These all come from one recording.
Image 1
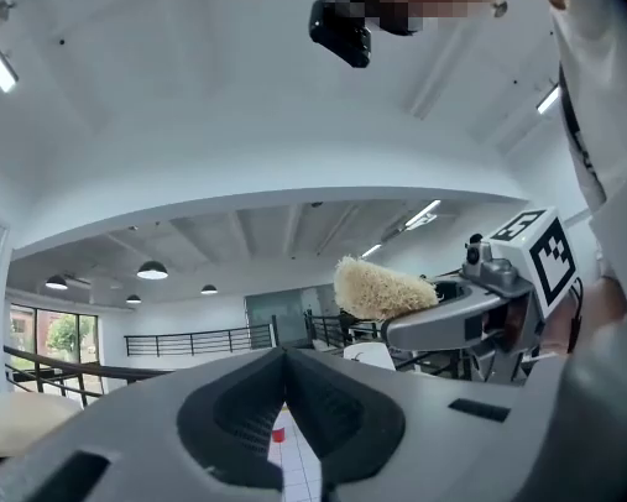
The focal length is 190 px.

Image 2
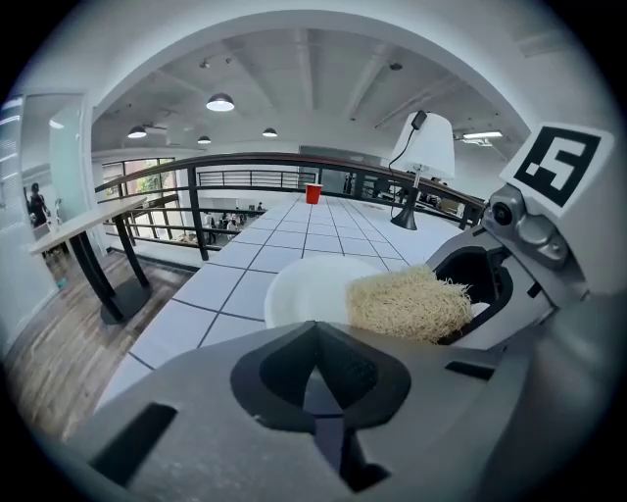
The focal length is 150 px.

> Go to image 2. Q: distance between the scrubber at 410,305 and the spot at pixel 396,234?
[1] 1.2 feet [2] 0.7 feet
[1] 1.2 feet
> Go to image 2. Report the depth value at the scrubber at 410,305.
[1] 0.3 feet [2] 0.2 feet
[1] 0.3 feet
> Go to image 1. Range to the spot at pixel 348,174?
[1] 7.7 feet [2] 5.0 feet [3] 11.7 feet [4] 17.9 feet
[2] 5.0 feet
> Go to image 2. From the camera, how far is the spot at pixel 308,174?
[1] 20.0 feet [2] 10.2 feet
[1] 20.0 feet
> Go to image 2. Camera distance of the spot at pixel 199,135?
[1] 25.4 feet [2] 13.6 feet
[2] 13.6 feet
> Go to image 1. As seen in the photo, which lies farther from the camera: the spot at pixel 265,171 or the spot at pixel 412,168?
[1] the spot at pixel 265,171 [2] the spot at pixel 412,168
[2] the spot at pixel 412,168
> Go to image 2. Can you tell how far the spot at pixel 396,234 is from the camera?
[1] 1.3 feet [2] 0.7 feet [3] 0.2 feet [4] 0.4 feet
[1] 1.3 feet
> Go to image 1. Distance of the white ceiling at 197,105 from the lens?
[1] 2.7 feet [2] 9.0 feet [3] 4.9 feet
[3] 4.9 feet
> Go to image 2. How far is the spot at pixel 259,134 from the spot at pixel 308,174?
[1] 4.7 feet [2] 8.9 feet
[2] 8.9 feet
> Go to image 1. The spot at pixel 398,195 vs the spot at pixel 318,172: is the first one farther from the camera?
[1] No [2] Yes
[2] Yes
